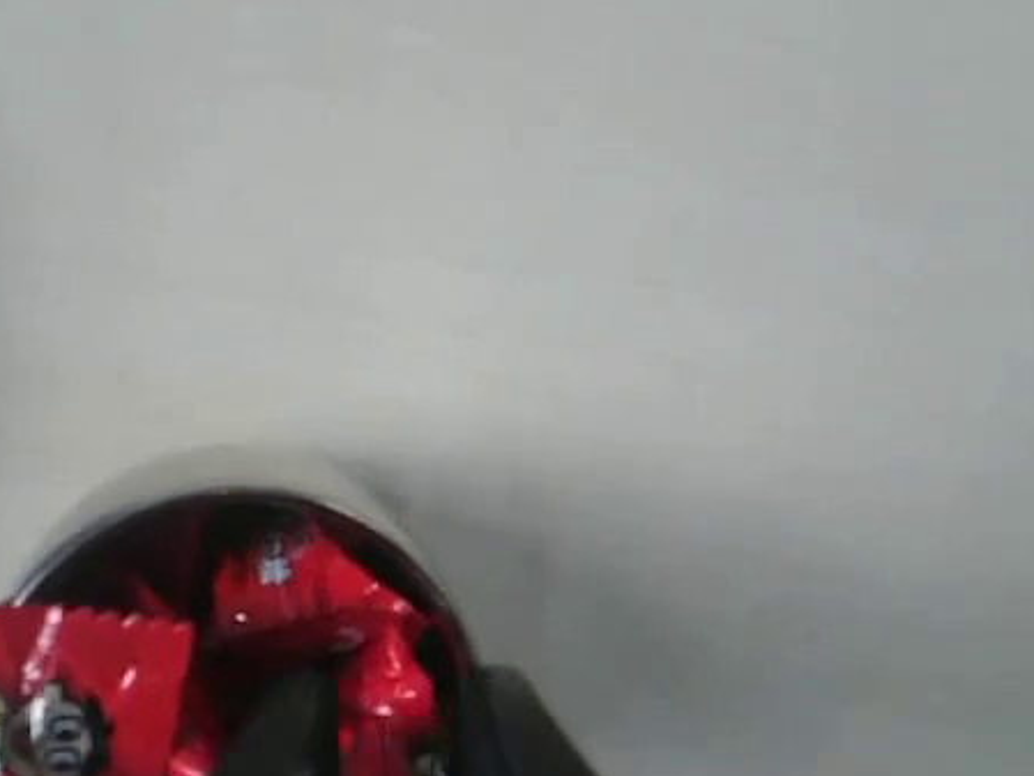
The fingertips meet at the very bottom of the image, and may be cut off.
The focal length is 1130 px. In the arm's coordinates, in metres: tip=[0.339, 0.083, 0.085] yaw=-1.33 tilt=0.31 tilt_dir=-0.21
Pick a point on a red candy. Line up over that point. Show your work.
Red candy: pixel (61, 696)
Spot straight below the gripper: (373, 679)
Gap right in the image: about -0.038 m
Gap up in the image: about 0.001 m
Image right, in the arm's axes = (cos(yaw), sin(yaw)) = (cos(-1.33), sin(-1.33)) = (0.238, -0.971)
Image up, in the arm's axes = (-sin(yaw), cos(yaw)) = (0.971, 0.238)
Move = gap right * image right + gap up * image up = -0.038 * (0.238, -0.971) + 0.001 * (0.971, 0.238) = (-0.008, 0.037) m
New position = tip + move = (0.339, 0.083) + (-0.008, 0.037) = (0.331, 0.120) m
Distance to move = sqrt((-0.008)^2 + 0.037^2) = 0.038 m
Lined up before moving (within 0.02 m)? 0.038 >= 0.02, so no
